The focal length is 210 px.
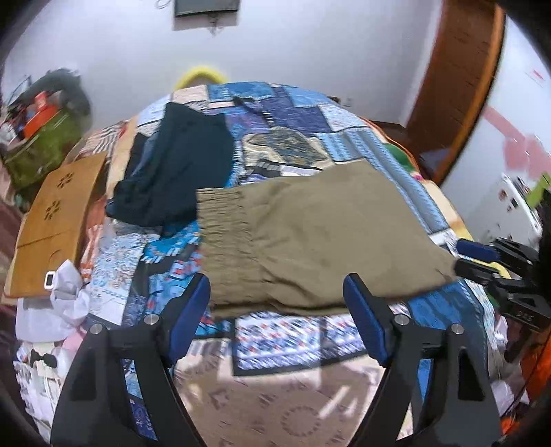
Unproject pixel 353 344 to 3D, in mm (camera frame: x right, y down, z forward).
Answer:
(64, 103, 148)

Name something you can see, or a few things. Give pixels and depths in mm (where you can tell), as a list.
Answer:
- pants [320,237]: 219 mm
- quilt [286,113]: 643 mm
- green bag [41,151]

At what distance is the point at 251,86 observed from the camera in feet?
2.377

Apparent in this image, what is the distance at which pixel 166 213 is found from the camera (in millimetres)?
354

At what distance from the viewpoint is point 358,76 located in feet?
4.778

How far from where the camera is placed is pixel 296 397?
121 mm

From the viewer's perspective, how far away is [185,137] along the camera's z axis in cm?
44.0

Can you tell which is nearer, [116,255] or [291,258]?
[291,258]

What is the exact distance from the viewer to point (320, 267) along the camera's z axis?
191mm

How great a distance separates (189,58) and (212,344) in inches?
60.85

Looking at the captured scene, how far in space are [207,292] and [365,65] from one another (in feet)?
6.758

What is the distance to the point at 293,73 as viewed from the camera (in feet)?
4.350

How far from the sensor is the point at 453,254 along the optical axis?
0.287 metres

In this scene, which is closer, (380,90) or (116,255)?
(116,255)

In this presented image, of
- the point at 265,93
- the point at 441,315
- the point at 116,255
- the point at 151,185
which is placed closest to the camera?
the point at 441,315

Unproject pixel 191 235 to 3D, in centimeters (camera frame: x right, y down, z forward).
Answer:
(-12.9, 2.1, 30.3)

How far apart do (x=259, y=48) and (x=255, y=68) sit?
0.162 metres

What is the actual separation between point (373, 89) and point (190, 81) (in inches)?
64.19
